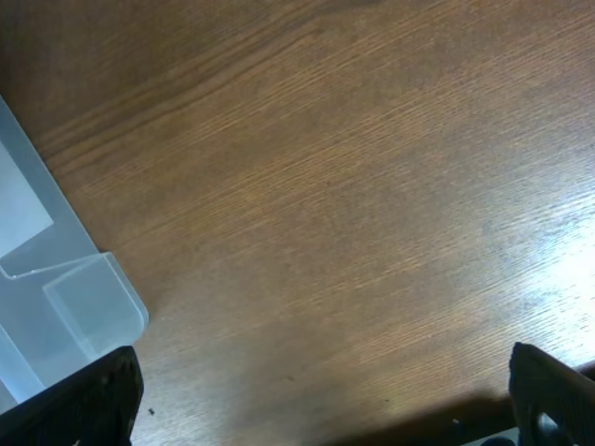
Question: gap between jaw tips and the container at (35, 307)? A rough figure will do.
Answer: Around 14 inches, I'd say.

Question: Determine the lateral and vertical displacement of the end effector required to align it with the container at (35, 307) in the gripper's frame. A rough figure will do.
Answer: It's 10 inches left and 6 inches down in the gripper's frame.

